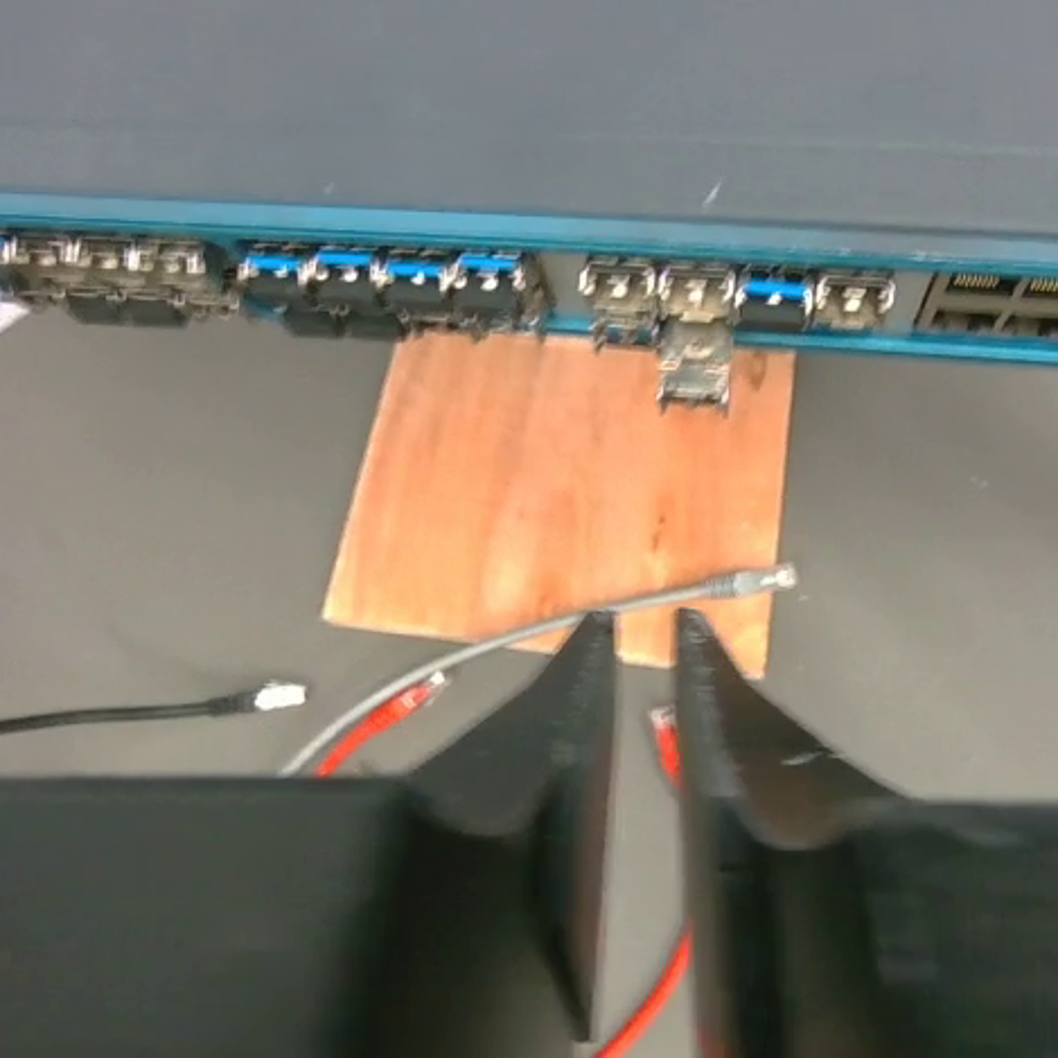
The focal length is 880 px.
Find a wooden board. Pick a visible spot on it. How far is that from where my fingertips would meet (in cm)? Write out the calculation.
Where the fingertips would meet: at (642, 631), depth ~ 14.9 cm
Wooden board: at (526, 488), depth ~ 46.0 cm
Ahead = object depth - fingertip depth = 46.0 - 14.9 = 31.1 cm
Right of the fingertips ~ -5.8 cm
Down from the fingertips ~ -3.5 cm
Total distance = sqrt(ahead**2 + right**2 + down**2) = sqrt(31.1**2 + (-5.8)**2 + (-3.5)**2) = 31.8 cm
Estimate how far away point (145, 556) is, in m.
0.478
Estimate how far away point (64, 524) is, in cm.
49.0
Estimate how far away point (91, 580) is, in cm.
47.6
